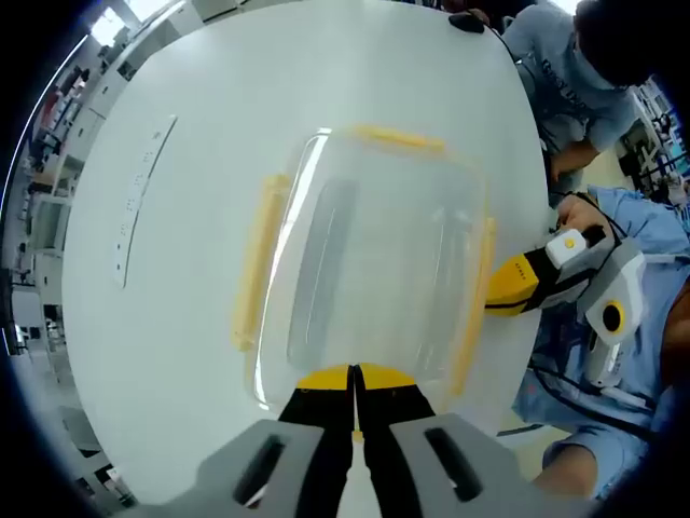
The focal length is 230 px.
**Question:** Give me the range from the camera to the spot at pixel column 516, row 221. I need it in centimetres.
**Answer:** 19.7 centimetres.

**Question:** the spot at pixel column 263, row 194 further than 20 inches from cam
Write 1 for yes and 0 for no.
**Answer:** 0

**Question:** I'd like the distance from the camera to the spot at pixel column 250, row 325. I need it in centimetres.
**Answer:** 20.3 centimetres.

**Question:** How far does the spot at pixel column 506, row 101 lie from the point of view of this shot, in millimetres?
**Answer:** 213 millimetres.

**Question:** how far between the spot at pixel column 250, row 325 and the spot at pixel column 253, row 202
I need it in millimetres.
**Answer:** 125 millimetres.

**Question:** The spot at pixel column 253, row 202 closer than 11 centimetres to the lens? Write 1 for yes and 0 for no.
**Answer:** 0

